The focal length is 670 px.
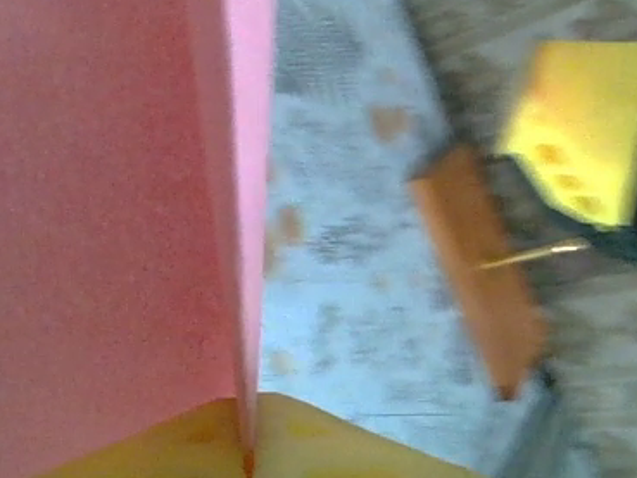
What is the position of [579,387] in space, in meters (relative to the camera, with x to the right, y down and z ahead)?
(0.266, 0.151, 0.742)

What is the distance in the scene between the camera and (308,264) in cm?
44.1

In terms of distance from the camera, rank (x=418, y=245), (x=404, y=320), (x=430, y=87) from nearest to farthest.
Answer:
(x=404, y=320)
(x=418, y=245)
(x=430, y=87)

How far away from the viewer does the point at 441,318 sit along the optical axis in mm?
578

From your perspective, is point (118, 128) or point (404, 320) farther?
point (404, 320)

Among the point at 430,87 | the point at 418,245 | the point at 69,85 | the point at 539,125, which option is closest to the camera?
the point at 69,85

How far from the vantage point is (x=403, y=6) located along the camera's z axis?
67.6cm

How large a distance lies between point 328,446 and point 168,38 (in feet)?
0.200

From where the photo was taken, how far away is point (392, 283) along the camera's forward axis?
1.724 feet

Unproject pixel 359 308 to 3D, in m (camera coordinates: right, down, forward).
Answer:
(0.027, 0.047, 0.478)

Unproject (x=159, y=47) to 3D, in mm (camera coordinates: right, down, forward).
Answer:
(-24, -29, 97)

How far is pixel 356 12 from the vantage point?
1.930 ft

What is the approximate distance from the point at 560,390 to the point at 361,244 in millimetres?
364

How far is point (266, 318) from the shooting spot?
0.393 meters

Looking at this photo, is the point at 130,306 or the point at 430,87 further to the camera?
the point at 430,87

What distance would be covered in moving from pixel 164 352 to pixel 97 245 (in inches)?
0.89

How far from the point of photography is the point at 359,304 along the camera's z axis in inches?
18.88

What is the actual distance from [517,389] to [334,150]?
0.948ft

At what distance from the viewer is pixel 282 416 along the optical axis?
3.32 inches

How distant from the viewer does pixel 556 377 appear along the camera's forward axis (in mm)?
751

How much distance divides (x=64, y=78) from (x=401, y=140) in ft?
1.691

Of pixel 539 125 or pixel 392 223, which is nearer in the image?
pixel 539 125

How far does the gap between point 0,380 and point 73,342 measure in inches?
0.71
